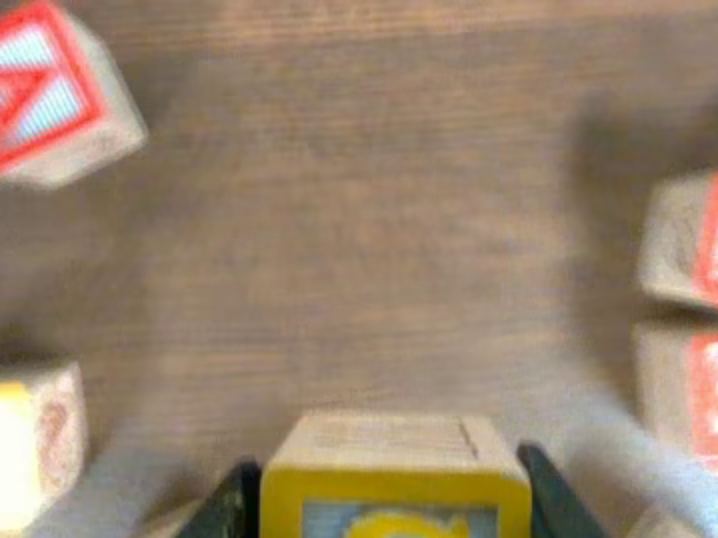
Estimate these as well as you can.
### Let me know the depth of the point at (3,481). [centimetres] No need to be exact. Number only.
15

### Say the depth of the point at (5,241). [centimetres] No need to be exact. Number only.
17

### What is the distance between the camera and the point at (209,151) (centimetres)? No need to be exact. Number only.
17

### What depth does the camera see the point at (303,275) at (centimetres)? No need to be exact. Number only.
17

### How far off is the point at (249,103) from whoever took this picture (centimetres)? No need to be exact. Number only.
17

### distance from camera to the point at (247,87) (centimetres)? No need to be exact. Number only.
17

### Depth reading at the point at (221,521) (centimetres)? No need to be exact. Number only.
7

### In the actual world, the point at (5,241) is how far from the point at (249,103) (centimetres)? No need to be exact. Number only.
7

